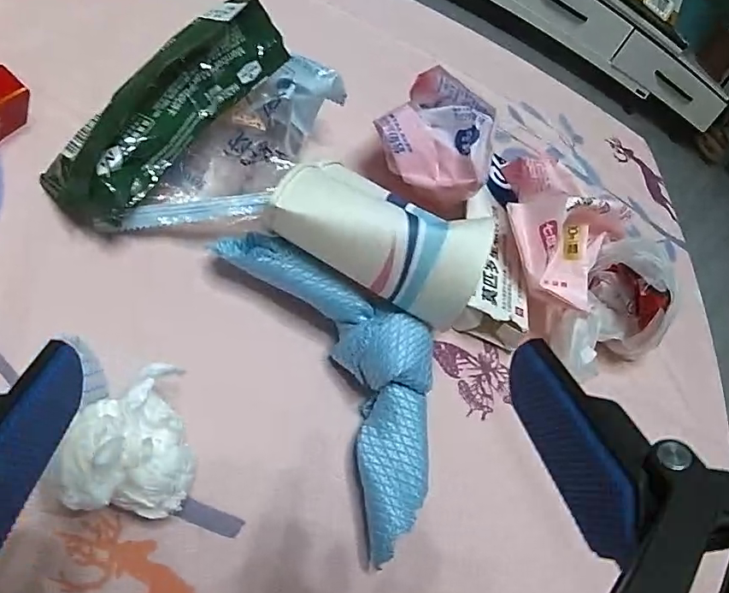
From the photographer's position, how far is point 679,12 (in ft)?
5.651

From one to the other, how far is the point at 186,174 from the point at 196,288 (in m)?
0.056

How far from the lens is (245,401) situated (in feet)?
0.661

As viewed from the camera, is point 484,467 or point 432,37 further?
point 432,37

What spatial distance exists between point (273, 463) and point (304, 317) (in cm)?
6.9

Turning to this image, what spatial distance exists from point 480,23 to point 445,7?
0.476ft

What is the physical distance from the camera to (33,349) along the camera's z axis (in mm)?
169

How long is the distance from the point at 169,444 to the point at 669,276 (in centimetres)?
28.8

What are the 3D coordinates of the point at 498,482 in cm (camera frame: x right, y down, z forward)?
(6.5, 8.9, 23.3)

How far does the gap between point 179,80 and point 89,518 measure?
7.44 inches

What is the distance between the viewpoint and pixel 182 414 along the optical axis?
18.7 cm

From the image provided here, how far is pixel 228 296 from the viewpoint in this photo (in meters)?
0.222

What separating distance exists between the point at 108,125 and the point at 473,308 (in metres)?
0.189

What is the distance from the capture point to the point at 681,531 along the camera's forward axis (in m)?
0.058

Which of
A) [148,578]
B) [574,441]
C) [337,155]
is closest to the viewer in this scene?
[574,441]

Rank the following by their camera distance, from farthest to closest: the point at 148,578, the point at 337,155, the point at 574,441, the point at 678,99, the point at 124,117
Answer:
the point at 678,99 → the point at 337,155 → the point at 124,117 → the point at 148,578 → the point at 574,441

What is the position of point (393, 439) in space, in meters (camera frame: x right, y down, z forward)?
(0.012, 0.057, 0.205)

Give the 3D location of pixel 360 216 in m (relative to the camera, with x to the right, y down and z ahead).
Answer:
(-0.002, -0.031, 0.201)

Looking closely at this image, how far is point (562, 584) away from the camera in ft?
0.713

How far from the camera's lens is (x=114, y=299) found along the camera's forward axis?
0.196 m

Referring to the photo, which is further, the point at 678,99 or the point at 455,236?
the point at 678,99

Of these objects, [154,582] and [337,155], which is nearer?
[154,582]

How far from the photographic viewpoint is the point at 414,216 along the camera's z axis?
0.670 feet
